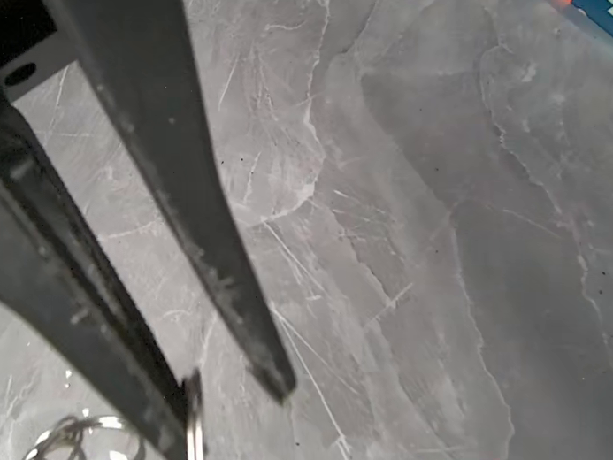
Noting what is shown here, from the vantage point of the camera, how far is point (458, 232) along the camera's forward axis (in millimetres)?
474

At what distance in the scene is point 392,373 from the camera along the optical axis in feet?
1.374

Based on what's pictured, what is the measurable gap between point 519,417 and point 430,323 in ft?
0.233

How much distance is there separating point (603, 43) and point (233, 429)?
1.518 feet

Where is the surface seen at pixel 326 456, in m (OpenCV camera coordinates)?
(0.008, 0.127, 0.390)

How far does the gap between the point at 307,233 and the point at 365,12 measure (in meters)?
0.238

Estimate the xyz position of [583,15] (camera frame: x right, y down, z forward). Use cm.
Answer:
(25.7, -19.6, 61.1)

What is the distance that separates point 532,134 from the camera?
52.5cm

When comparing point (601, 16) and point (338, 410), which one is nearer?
point (338, 410)

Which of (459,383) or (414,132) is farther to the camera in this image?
(414,132)

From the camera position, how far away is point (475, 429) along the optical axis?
40.9cm

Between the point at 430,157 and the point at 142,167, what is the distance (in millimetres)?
445

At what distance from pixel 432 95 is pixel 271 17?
0.165 meters

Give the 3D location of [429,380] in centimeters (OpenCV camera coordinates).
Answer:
(7.4, 8.8, 41.9)

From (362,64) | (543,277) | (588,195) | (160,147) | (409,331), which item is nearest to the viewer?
(160,147)

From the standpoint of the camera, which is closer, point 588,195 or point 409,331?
point 409,331

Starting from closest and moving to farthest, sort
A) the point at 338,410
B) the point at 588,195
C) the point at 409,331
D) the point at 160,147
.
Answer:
the point at 160,147
the point at 338,410
the point at 409,331
the point at 588,195

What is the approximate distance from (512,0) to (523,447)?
0.390 metres

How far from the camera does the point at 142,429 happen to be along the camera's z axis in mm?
96

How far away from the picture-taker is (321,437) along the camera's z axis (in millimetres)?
394

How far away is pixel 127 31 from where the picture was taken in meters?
0.073

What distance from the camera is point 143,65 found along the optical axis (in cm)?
7.5

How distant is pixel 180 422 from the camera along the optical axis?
0.096 meters
